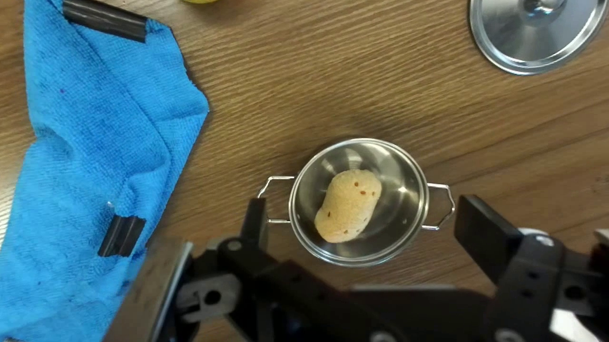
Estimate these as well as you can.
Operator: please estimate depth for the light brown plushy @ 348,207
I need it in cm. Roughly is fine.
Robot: 26 cm
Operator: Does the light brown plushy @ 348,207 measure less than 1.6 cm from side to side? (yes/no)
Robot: no
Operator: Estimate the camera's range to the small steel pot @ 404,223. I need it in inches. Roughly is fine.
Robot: 11 in
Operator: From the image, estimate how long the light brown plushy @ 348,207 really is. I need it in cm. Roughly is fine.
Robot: 6 cm
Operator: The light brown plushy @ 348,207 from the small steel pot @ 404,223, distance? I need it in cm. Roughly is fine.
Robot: 5 cm
